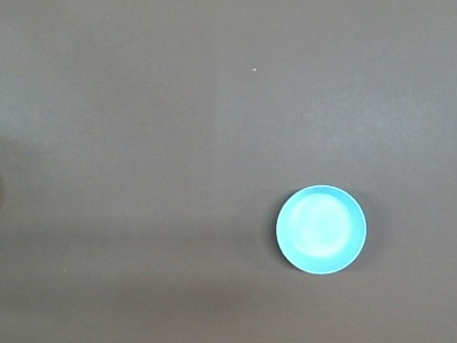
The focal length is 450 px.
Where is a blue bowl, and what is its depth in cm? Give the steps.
Position in the image: (323, 230)
Opposite edges: (276, 230), (367, 230)
Size in the image = 367 - 276 = 91 px
Physical size: about 12.4 cm
Distance from the camera = focal length * physical size / size in the image = 450 * 12.4 / 91 = 61.3 cm
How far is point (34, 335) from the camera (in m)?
0.663
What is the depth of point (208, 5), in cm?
61.7
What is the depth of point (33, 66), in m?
0.626
